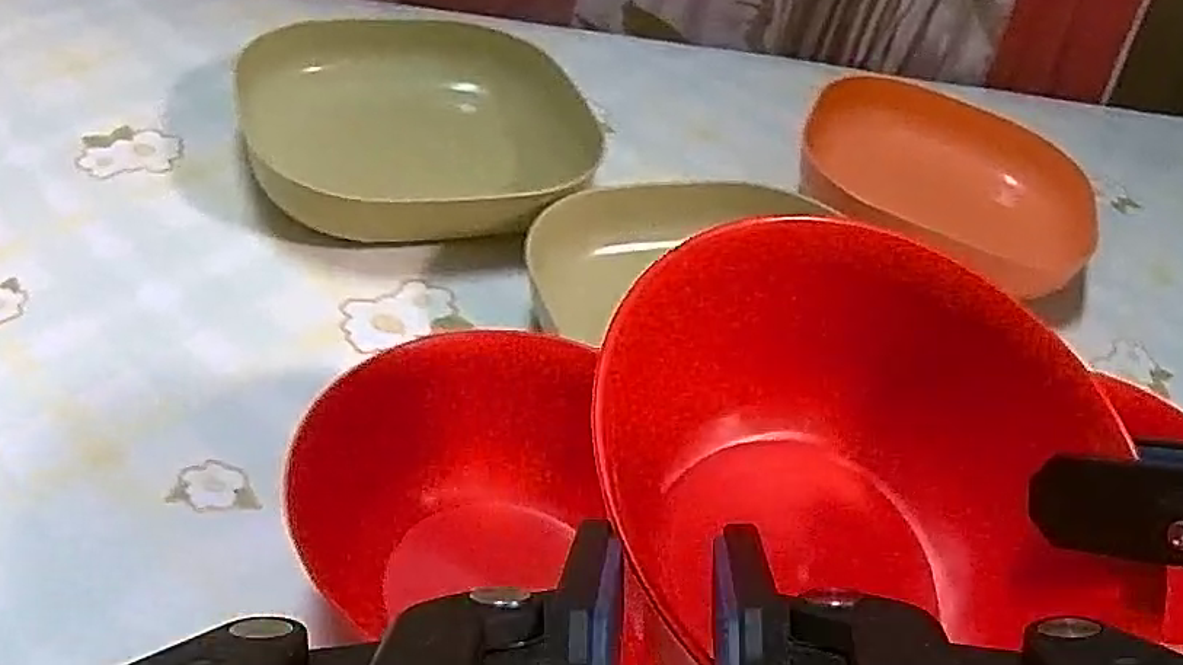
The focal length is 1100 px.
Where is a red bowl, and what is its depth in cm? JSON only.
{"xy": [443, 464], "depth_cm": 29.1}
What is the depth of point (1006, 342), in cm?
22.5
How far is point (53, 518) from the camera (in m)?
0.28
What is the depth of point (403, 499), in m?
0.28
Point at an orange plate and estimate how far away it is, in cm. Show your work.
Location: (918, 163)
Opposite edges: (811, 112), (1095, 248)
Span in pixels = √((1095 − 811)² + (248 − 112)²) = 315 px
Real span ≈ 15.3 cm
Depth = focal length × real span / span in pixels = 1100 × 15.3 / 315 = 53.4 cm
